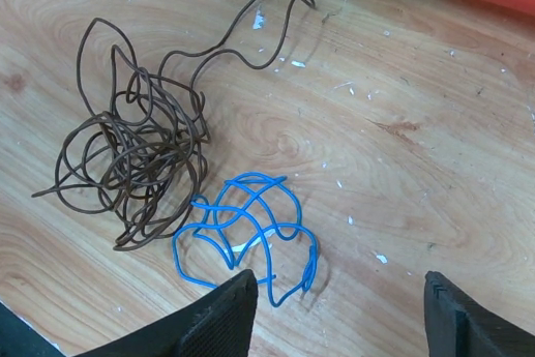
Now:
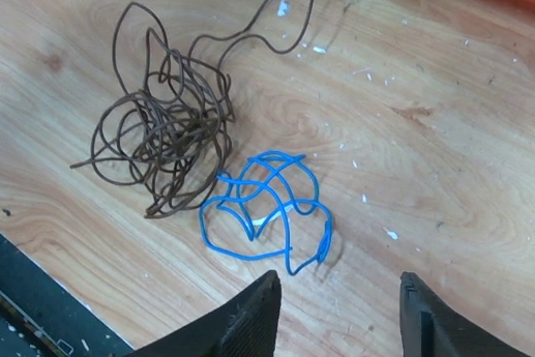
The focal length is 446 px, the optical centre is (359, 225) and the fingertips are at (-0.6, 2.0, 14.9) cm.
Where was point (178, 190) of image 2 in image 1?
[151, 217]
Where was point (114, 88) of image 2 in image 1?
[80, 109]
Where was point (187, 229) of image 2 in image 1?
[162, 257]
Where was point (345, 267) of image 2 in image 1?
[332, 294]
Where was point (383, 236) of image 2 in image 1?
[371, 260]
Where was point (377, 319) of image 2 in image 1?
[368, 349]
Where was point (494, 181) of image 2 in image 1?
[486, 198]
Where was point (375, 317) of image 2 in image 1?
[366, 347]
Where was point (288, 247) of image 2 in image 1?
[271, 275]
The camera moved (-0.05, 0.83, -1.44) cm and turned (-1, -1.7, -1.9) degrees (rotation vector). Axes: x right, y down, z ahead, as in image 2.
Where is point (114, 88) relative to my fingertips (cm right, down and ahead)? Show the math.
Match in image 1: (80, 109)
Lens distortion: small, but there's too little parallax to triangulate reliably
Depth by eye ≈ 30.1 cm
Right of the camera ≈ -16.7 cm
Down from the camera ≈ -9.3 cm
Offset = (right, down, depth) - fingertips = (-16.7, -9.3, 30.1) - (-0.6, 2.0, 14.9) = (-16.1, -11.3, 15.2) cm
If I closed now, would that point be between the fingertips? no
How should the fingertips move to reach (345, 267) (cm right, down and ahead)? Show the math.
Match in image 1: (332, 294)
Lens distortion: small
Without the rotation = (332, 294) rotated by (1, 1.7, 1.9) degrees = (343, 285)
Disparity in y = 285 - 267 = 18 px
Pixels from centre = 285 - 225 = 60 px
Depth = (focal length · move down - pixels from centre · move ahead) / disparity = (446 · 0.83 - 60 · (-1.44)) / 18 = (370.18 - (-86.4)) / 18 = 456.58 / 18 = 25.4 cm
Right of the camera = (x - centre x) · depth / focal length = (345 - 359) · 25.4 / 446 = -0.8 cm
Down from the camera = (y - centre y) · depth / focal length = (267 - 225) · 25.4 / 446 = 2.4 cm
Offset = (right, down, depth) - fingertips = (-0.8, 2.4, 25.4) - (-0.6, 2.0, 14.9) = (-0.2, 0.4, 10.5) cm
If I closed now, would that point be between the fingertips? no
